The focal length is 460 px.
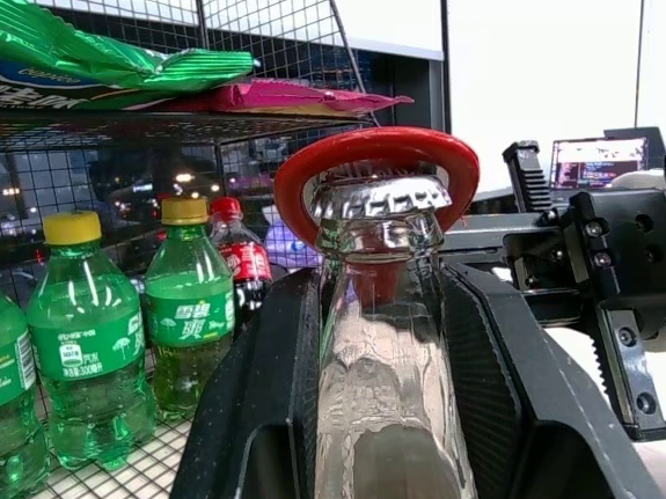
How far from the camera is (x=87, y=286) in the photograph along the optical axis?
26.7 centimetres

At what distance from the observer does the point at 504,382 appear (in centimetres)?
6.2

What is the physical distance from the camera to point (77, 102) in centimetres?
17.2

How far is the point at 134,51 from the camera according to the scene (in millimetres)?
170

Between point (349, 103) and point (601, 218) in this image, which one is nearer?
point (601, 218)

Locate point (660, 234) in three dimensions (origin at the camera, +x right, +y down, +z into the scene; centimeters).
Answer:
(10.0, -0.5, 13.6)

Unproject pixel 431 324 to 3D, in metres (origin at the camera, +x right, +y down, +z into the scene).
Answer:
(0.018, 0.014, 0.085)

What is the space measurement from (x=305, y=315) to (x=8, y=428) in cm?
24.2

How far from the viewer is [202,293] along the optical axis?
1.010 feet

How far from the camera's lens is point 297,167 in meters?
0.091

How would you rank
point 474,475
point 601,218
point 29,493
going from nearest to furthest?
point 474,475
point 601,218
point 29,493

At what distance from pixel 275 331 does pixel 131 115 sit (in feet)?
0.550

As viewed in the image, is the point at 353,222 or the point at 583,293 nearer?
the point at 353,222

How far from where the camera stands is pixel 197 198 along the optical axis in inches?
12.53

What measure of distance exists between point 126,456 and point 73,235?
14.5 centimetres

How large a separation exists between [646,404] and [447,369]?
0.261 feet

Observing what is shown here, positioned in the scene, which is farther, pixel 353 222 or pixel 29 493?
pixel 29 493

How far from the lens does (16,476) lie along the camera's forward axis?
9.68 inches

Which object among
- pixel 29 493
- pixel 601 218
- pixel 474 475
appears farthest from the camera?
pixel 29 493

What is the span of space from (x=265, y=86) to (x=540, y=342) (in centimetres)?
18.5

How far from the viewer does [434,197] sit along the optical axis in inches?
3.53

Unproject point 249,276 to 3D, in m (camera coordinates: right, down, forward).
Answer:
(-0.071, 0.023, 0.389)
